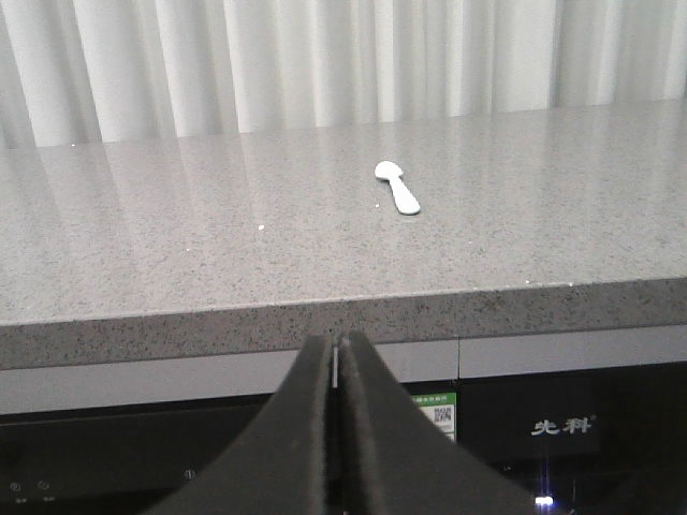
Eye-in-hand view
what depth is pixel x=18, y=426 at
From the lens, pixel x=18, y=426 is about 0.440 m away.

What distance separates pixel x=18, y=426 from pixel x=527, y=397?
The distance from pixel x=18, y=426 to pixel x=527, y=397 is 0.417 m.

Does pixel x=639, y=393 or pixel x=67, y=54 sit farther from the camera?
Of pixel x=639, y=393 and pixel x=67, y=54, the one farther from the camera is pixel x=67, y=54.

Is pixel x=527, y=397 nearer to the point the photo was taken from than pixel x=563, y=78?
yes

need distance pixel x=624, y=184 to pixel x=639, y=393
Measured point to point, pixel x=624, y=184 and pixel x=639, y=393 are 0.233 m apart.

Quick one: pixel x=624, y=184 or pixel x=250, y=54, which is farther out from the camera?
For pixel x=250, y=54 versus pixel x=624, y=184, the deeper object is pixel x=250, y=54.

